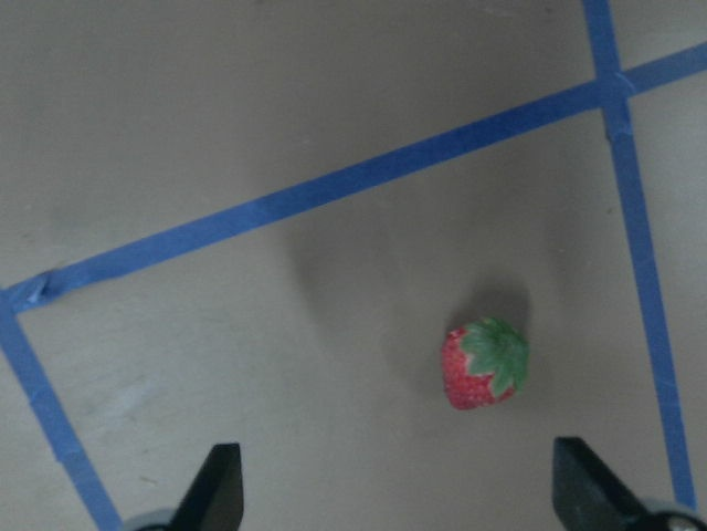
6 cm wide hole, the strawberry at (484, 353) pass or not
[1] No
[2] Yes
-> [2]
